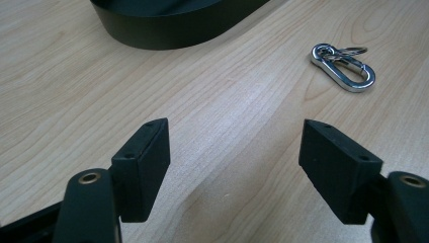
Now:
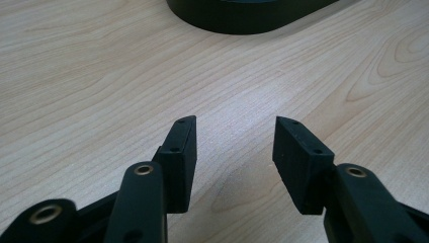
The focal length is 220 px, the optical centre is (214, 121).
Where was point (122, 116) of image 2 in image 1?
[60, 169]
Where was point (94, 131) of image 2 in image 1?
[28, 193]
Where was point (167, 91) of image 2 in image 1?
[108, 129]
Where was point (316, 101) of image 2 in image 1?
[272, 107]
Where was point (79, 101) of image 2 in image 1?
[10, 161]
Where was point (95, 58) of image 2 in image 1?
[28, 105]
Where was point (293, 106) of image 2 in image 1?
[248, 119]
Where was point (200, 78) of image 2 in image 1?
[144, 106]
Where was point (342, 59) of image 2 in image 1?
[296, 52]
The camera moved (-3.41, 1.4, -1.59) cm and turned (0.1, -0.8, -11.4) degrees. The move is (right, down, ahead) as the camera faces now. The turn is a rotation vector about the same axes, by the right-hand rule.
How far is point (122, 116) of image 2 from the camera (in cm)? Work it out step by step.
In image 1: (60, 169)
Lens distortion: small
Without the rotation = (60, 169) rotated by (-0.1, 0.8, 11.4) degrees = (58, 138)
Disparity in x = 58 − 122 = -64 px
Pixels from centre = 58 − 214 = -156 px
Depth = (focal length × move right − pixels from centre × move ahead) ÷ disparity = (220 × (-3.41) − (-156) × (-1.59)) ÷ (-64) = (-750.2 − 248.04) ÷ (-64) = -998.24 ÷ (-64) = 15.6 cm
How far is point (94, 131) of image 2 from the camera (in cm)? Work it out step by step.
In image 1: (28, 193)
Lens distortion: small
Without the rotation = (28, 193) rotated by (-0.1, 0.8, 11.4) degrees = (23, 155)
Disparity in x = 23 − 94 = -71 px
Pixels from centre = 23 − 214 = -191 px
Depth = (focal length × move right − pixels from centre × move ahead) ÷ disparity = (220 × (-3.41) − (-191) × (-1.59)) ÷ (-71) = (-750.2 − 303.69) ÷ (-71) = -1053.89 ÷ (-71) = 14.8 cm
